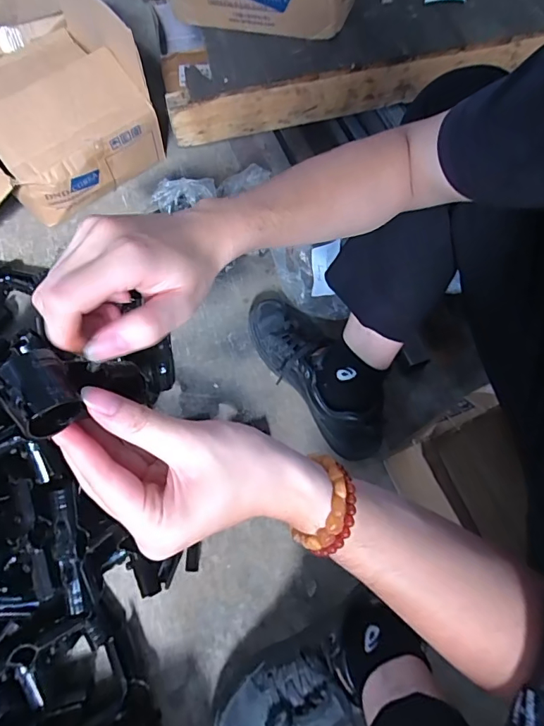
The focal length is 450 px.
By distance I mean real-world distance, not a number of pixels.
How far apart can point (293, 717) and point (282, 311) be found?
1.573 feet

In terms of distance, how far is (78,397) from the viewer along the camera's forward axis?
22.5 cm

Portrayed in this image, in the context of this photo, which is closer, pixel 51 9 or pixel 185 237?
pixel 185 237

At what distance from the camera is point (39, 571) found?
531 mm

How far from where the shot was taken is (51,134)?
0.709 m

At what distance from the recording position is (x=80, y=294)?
0.728 ft

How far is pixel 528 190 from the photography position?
0.331 meters

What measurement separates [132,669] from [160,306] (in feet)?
1.675

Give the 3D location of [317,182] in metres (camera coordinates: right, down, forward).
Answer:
(0.035, -0.142, 0.338)

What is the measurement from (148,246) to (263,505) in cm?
15.7

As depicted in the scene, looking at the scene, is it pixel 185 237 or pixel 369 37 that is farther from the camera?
pixel 369 37

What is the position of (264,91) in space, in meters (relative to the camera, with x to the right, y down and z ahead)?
(-0.013, -0.475, 0.725)

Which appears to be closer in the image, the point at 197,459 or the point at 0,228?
the point at 197,459

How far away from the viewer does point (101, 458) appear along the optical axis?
0.238 metres

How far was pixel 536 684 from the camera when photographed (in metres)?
0.295

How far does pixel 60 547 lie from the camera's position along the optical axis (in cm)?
54.2

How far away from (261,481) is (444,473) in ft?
1.200

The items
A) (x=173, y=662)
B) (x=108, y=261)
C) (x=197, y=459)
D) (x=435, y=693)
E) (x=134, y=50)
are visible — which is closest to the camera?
(x=108, y=261)

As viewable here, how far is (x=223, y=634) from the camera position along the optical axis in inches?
24.16

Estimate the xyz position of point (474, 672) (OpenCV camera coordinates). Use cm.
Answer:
(12.1, 18.2, 31.8)

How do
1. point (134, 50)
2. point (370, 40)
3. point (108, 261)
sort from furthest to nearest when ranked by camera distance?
point (370, 40)
point (134, 50)
point (108, 261)

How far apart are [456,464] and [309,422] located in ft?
0.696

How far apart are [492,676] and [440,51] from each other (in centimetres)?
89.9
